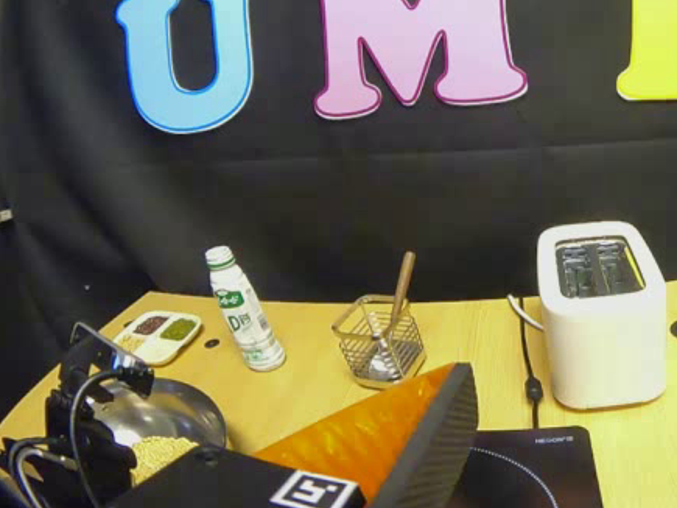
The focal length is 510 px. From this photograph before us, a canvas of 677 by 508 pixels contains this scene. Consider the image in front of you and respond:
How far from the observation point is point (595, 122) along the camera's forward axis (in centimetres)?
72.9

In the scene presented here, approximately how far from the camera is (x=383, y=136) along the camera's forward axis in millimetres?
856

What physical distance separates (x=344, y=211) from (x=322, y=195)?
0.05 meters

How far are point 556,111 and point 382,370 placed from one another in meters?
0.55

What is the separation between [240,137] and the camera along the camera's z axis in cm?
94.1

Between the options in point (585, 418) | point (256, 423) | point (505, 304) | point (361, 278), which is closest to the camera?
point (585, 418)

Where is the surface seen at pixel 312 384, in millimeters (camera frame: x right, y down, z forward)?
(-53, 199, 677)

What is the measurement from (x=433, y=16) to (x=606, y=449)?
2.477 ft

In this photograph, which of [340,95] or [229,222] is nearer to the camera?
[340,95]

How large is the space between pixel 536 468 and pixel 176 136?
2.951 feet

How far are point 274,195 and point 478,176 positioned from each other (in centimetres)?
39.8

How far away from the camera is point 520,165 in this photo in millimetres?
803

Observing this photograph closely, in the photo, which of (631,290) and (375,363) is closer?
(631,290)

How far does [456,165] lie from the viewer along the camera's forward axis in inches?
33.00

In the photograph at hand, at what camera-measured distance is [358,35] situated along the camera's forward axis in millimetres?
792

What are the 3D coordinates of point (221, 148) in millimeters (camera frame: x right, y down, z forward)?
(-244, -210, 962)

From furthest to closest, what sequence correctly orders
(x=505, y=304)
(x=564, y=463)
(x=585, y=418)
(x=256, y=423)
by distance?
(x=505, y=304) > (x=256, y=423) > (x=585, y=418) > (x=564, y=463)

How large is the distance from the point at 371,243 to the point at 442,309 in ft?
0.74

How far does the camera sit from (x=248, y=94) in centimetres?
89.8

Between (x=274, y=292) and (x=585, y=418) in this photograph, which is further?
(x=274, y=292)

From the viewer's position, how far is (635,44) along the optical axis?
0.65 metres

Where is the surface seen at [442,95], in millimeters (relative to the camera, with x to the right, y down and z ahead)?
(168, -300, 791)

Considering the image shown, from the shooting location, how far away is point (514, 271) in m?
0.89
